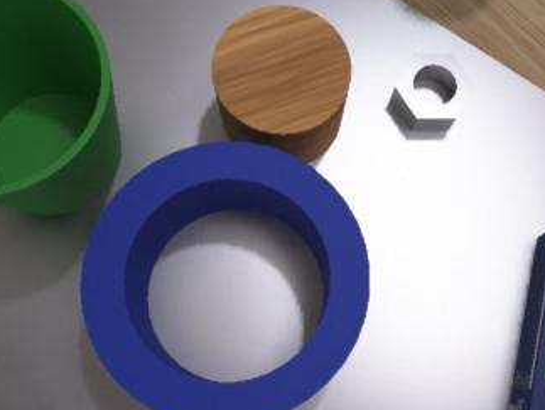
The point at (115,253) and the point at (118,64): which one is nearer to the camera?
It looks like the point at (115,253) is nearer.

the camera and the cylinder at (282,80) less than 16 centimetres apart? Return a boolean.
false

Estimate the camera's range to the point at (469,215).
That's 31.6 centimetres.

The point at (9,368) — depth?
Looks like 30.2 centimetres.

